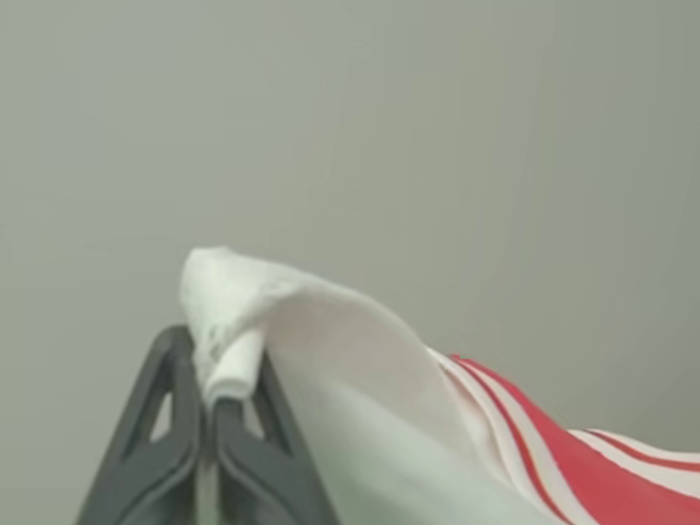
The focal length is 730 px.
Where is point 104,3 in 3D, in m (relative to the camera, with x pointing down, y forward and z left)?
(-0.151, 0.403, 0.140)

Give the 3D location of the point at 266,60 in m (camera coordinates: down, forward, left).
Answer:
(-0.124, 0.449, 0.052)

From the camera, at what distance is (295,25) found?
1.492 feet

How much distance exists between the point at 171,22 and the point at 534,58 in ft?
0.811

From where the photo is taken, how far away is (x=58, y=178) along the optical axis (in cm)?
39.6

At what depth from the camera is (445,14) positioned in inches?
19.56

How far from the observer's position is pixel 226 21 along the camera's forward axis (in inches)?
17.16

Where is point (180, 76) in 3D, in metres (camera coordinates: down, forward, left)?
(-0.112, 0.426, 0.100)

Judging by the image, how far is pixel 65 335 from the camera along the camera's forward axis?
1.349 feet

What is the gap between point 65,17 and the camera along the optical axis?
0.394 meters

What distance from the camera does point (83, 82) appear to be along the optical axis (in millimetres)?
400

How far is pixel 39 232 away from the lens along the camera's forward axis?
0.393 m

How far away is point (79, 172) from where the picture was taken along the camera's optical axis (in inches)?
15.78
